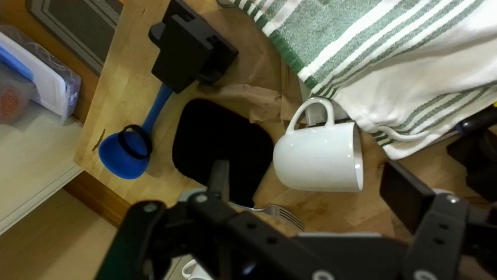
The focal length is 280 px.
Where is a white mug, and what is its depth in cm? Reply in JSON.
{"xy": [318, 154], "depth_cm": 32.4}
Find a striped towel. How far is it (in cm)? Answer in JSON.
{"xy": [394, 56], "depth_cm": 28.0}
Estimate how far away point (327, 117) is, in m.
0.34
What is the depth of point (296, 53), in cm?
31.1
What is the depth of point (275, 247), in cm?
8.1
